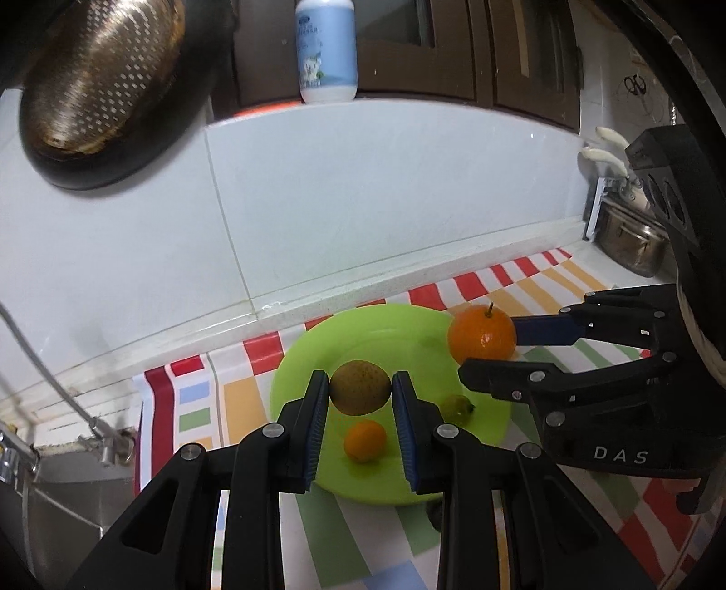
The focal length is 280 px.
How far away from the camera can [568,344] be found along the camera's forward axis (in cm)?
12.2

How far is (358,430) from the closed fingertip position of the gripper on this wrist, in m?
0.08

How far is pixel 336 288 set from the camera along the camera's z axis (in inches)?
12.66

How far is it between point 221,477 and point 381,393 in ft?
0.23

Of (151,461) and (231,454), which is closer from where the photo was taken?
(231,454)

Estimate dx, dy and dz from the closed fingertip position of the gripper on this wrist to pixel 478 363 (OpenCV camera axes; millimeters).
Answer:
(56, -9, -10)

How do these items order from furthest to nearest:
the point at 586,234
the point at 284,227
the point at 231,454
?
the point at 586,234, the point at 284,227, the point at 231,454

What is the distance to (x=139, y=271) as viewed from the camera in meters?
0.21

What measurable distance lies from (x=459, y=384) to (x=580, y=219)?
0.57 metres

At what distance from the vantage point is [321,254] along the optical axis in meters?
0.29

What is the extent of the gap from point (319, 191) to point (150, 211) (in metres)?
0.17

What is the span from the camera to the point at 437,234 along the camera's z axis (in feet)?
1.13

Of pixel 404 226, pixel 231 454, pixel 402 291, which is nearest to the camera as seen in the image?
pixel 231 454

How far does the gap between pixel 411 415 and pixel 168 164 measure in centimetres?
25.9

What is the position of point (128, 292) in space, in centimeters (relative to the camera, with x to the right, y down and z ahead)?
(-24.2, -1.6, 21.6)

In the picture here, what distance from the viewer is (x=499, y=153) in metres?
0.31

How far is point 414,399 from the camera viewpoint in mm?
97

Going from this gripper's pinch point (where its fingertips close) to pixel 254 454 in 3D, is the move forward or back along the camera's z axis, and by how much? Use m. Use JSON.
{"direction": "back", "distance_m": 0.066}

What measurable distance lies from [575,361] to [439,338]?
0.17 meters

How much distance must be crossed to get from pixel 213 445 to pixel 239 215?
219mm

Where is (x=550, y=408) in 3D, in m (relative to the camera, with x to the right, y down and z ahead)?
(0.069, 0.036, 0.079)

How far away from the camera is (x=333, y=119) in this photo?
21.5 cm

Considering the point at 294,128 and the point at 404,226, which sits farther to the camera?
the point at 404,226

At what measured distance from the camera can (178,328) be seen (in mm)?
264

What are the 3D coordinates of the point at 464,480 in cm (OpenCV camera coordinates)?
(2.6, 4.2, 5.6)

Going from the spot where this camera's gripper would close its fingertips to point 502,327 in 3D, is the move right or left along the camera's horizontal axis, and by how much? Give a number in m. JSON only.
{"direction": "right", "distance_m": 0.074}

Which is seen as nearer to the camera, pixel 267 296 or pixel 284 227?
pixel 284 227
